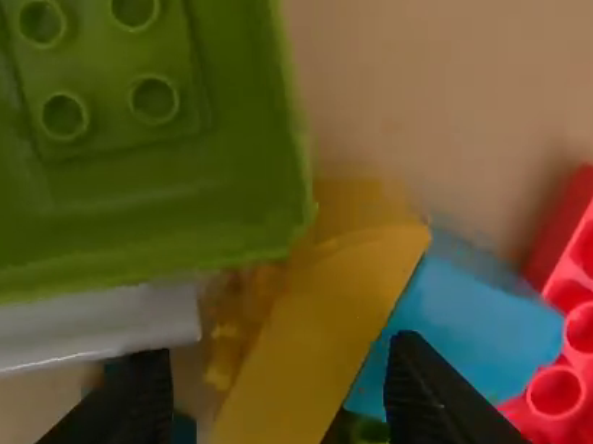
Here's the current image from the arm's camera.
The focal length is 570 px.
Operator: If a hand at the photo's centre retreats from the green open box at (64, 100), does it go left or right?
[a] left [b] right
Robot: b
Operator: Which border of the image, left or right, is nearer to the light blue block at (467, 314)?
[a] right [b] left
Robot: a
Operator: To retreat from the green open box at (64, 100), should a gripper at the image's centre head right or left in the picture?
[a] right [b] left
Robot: a
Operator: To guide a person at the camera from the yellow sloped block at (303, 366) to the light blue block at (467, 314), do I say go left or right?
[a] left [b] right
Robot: b
